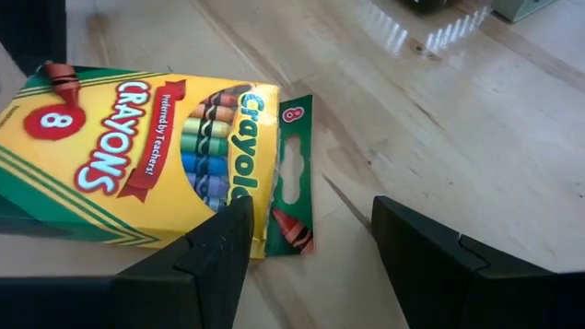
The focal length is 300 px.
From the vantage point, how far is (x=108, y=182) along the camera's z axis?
0.10 metres

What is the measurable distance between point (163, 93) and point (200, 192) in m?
0.04

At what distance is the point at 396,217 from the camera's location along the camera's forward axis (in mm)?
89

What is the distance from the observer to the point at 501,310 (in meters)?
0.05

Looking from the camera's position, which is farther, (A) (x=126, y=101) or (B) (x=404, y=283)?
(A) (x=126, y=101)

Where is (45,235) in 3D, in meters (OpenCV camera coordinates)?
(-0.082, 0.024, 0.098)

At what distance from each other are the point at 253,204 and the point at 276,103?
0.129ft

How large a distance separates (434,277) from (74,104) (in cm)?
12.7

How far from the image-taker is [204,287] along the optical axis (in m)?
0.06

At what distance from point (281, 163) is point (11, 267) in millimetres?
113

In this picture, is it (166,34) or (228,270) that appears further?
(166,34)

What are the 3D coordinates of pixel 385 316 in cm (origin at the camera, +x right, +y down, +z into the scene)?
(3.1, 5.1, 10.1)

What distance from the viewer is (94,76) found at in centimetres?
11.2

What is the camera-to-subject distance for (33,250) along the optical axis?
116 millimetres

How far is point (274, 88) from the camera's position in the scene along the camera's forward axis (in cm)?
11.5

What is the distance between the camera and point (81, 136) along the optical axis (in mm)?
101

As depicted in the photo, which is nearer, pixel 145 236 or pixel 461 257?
pixel 461 257

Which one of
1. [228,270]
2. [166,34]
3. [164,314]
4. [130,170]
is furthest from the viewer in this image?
[166,34]

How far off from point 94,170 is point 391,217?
3.78 inches

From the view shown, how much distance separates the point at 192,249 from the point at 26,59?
11.1 cm

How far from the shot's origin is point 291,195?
0.375 feet

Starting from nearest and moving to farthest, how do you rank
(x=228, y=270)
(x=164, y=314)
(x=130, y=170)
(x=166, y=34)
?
(x=164, y=314)
(x=228, y=270)
(x=130, y=170)
(x=166, y=34)

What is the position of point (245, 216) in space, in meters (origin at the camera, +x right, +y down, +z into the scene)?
(-0.014, 0.016, 0.092)
